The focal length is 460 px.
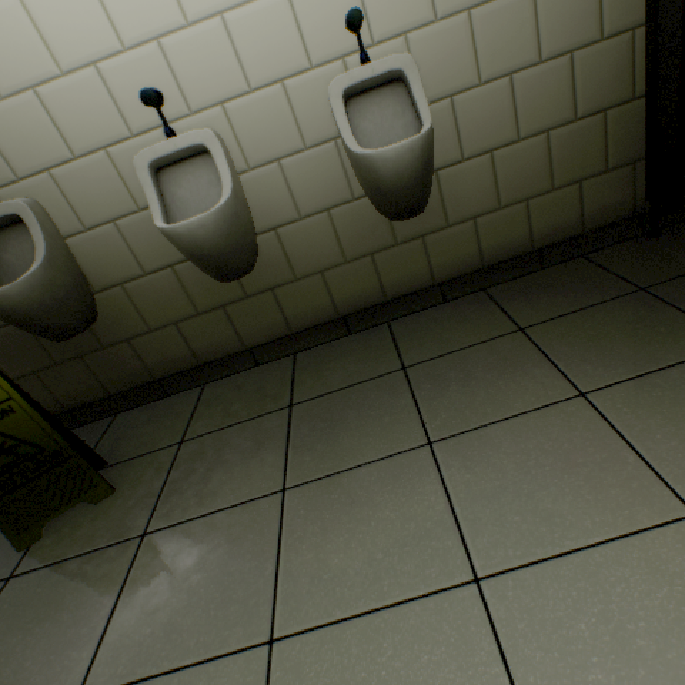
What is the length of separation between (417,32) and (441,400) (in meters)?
1.40

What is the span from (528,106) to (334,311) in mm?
1215

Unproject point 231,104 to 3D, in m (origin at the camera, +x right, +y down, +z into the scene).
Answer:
(-0.42, -0.91, 1.91)

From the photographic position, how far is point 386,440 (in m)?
1.51

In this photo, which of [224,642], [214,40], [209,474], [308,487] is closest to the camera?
[224,642]

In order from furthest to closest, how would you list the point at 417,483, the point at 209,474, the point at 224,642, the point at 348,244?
the point at 348,244 → the point at 209,474 → the point at 417,483 → the point at 224,642

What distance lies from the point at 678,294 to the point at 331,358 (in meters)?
1.44

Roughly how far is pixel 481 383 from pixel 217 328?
1.33 metres

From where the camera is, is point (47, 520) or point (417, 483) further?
point (47, 520)

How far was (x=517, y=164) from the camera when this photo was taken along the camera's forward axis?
2.04 metres

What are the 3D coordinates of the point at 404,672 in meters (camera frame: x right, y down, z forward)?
(0.13, 0.67, 0.86)

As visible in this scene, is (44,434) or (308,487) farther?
(44,434)

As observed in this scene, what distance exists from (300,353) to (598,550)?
166 centimetres

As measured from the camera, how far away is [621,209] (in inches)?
84.0

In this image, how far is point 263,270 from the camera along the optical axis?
2.19 metres

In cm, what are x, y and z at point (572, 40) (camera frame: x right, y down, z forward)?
(92, -118, 185)

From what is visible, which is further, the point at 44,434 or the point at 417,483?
the point at 44,434

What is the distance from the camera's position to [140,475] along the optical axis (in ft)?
6.10

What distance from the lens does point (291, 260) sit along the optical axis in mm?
2177

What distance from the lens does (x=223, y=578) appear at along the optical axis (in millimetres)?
1241

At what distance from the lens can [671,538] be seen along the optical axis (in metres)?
0.89

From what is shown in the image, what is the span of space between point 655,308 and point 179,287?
200cm

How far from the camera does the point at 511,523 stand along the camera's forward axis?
1.07 metres
